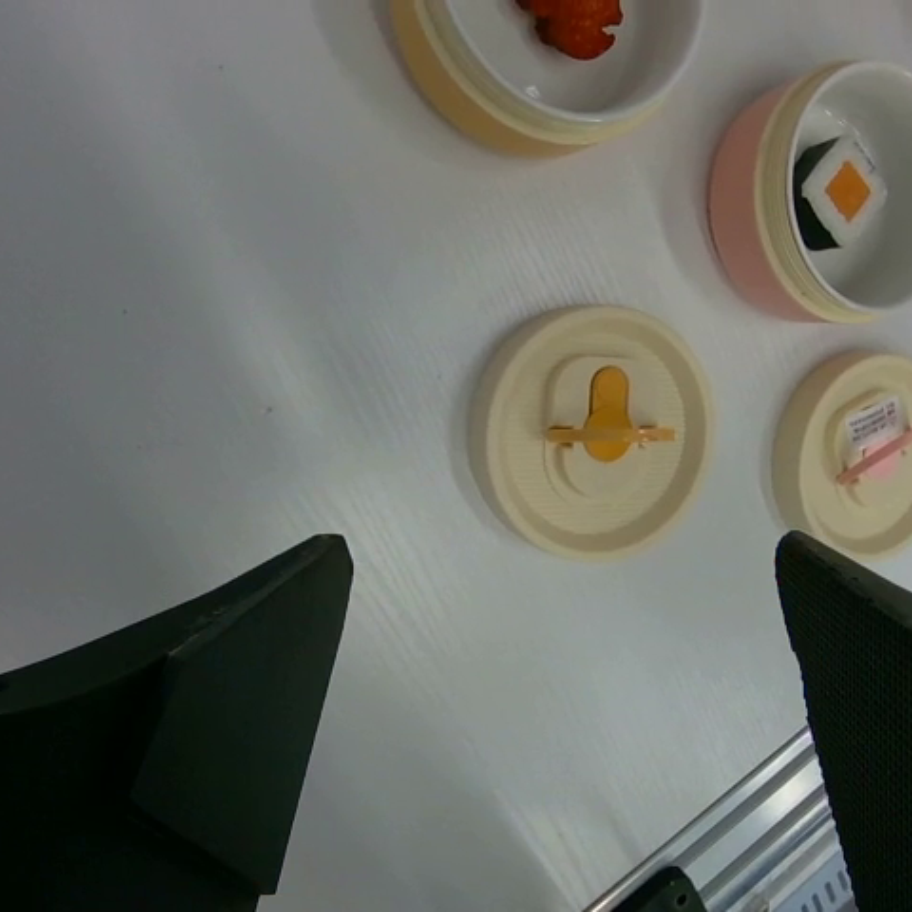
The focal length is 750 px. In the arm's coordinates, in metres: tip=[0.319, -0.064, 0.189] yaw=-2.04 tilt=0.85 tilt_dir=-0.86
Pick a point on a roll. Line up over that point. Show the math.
Roll: at (844, 181)
Going straight down, the gripper lands at: (392, 465)
Offset right in the image ≈ 0.205 m
Offset up in the image ≈ 0.127 m
Image right, in the arm's axes = (cos(yaw), sin(yaw)) = (cos(-2.04), sin(-2.04)) = (-0.452, -0.892)
Image up, in the arm's axes = (-sin(yaw), cos(yaw)) = (0.892, -0.452)
Move = offset right × image right + offset up × image up = 0.205 × (-0.452, -0.892) + 0.127 × (0.892, -0.452) = (0.021, -0.240) m
Target = tip + move = (0.319, -0.064) + (0.021, -0.240) = (0.340, -0.304) m
Length of the move = √(0.021² + (-0.240)²) = 0.241 m
Lined up to begin with (within 0.02 m)? 0.241 ≥ 0.02, so no
